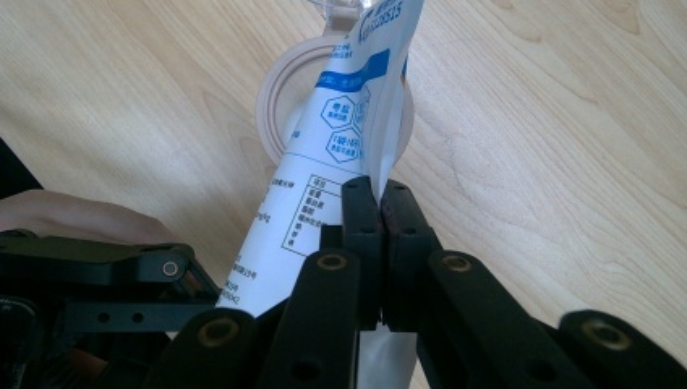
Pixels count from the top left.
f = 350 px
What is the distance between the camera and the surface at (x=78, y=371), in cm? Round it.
14 cm
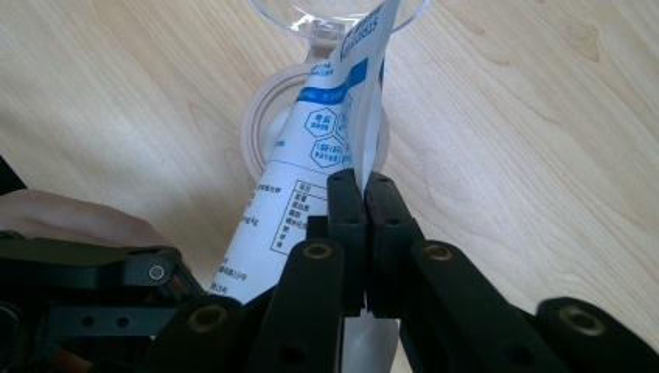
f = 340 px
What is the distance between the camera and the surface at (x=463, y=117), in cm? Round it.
28 cm
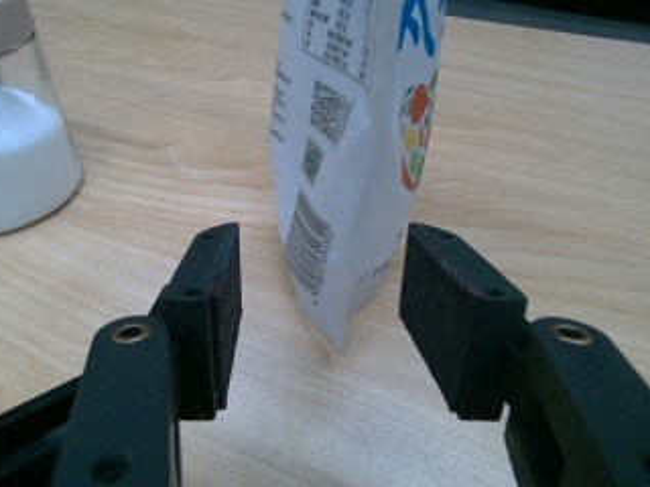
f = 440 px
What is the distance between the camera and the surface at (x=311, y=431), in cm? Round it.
14 cm
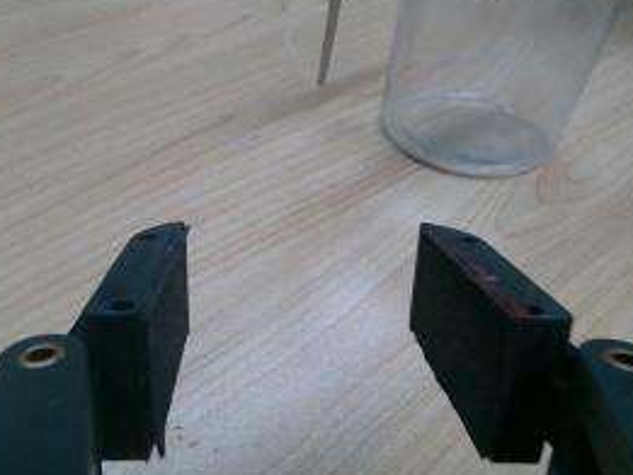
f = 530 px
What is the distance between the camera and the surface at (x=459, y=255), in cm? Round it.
9 cm
